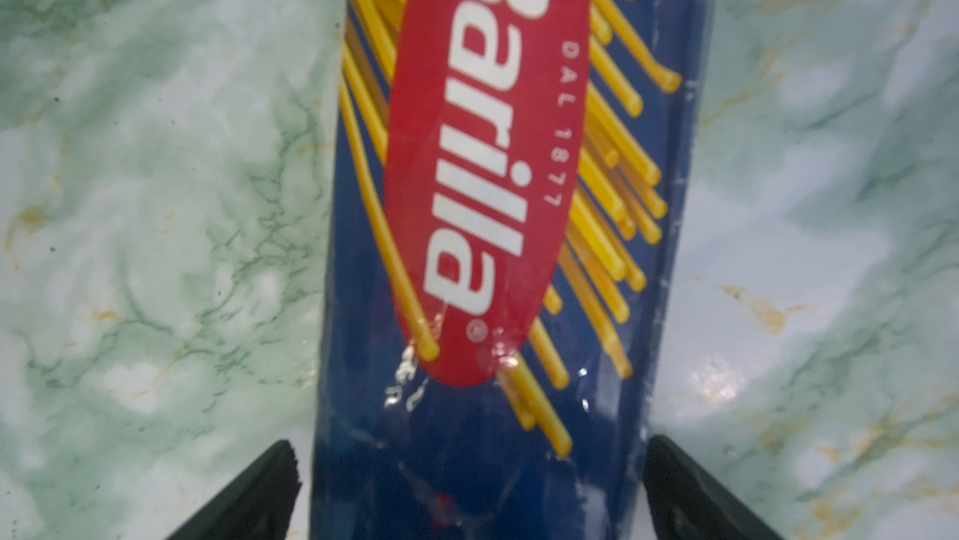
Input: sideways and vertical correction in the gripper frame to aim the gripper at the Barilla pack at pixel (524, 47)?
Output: 0.01 meters to the right; 0.09 meters up
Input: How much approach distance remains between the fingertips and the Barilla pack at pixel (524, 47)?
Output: 0.01 meters
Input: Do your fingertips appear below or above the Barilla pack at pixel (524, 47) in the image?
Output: below
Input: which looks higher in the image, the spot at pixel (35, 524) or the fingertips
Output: the fingertips
